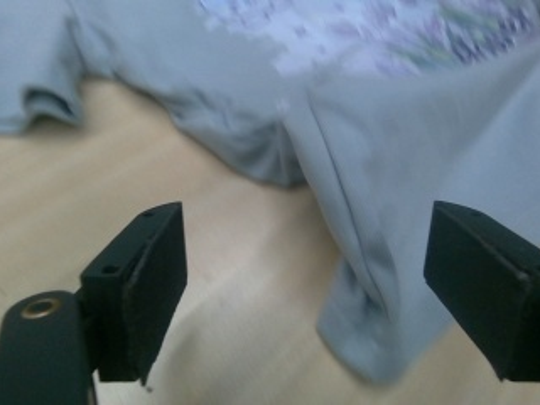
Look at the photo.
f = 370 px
Query: In the actual world, the surface at (154, 311) is how far from the surface at (196, 356)?
1: 48mm 2: 24mm
Result: 1
Query: In the actual world, the surface at (171, 294) is how far from the surface at (237, 257)?
1: 110mm 2: 53mm 3: 25mm
Result: 2
Query: In the actual world, the surface at (129, 86) is how far from the surface at (338, 274)?
1: 141mm 2: 242mm
Result: 1
Query: In terms of depth, which comes first from the camera: the surface at (242, 250) or the surface at (129, 86)?
1: the surface at (129, 86) 2: the surface at (242, 250)
Result: 2
Query: Where along the depth axis is the surface at (196, 356), counting from the camera?
1: 116mm 2: 254mm
Result: 1
